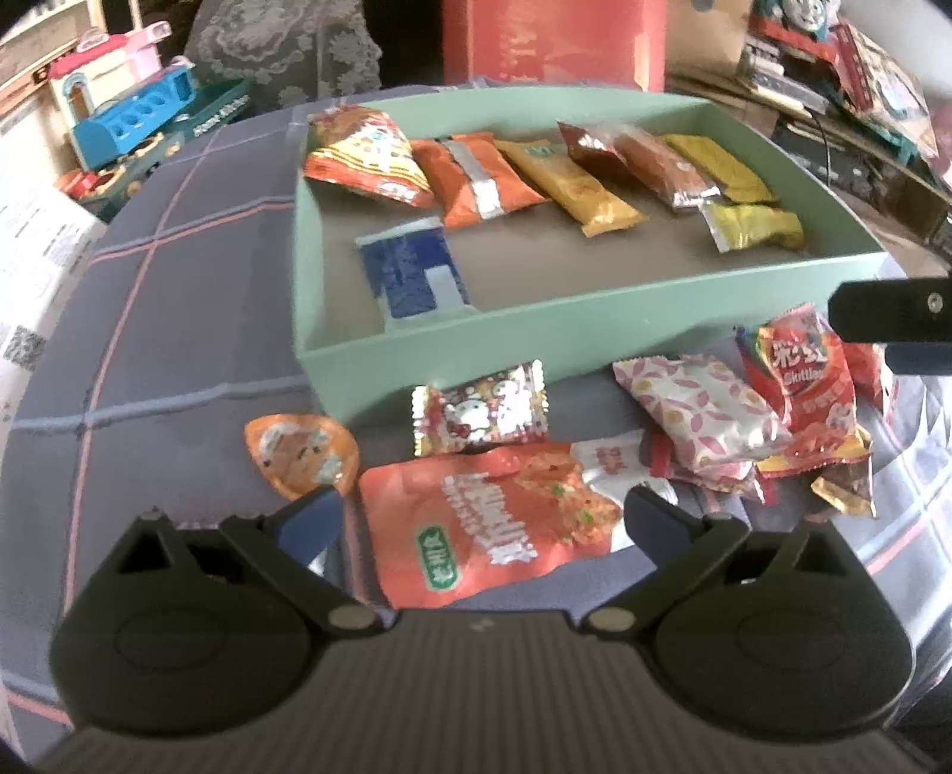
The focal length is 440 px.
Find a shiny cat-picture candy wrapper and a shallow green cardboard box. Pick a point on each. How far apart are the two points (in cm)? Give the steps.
Shiny cat-picture candy wrapper: pixel (479, 410), depth ≈ 17.2 cm
Shallow green cardboard box: pixel (453, 350), depth ≈ 16.2 cm
Gap across the image ≈ 2.4 cm
Depth gap = 17.2 - 16.2 = 1.0 cm
Total distance = sqrt(gap across the image^2 + depth gap^2) = sqrt(2.4^2 + 1.0^2) = 2.6 cm
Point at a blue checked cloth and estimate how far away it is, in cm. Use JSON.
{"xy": [179, 356], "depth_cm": 20.6}
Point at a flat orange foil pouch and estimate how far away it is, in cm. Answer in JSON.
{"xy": [476, 530], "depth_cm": 15.2}
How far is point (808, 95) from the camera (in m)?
0.534
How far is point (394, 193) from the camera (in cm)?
24.8
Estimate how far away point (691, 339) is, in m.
0.207
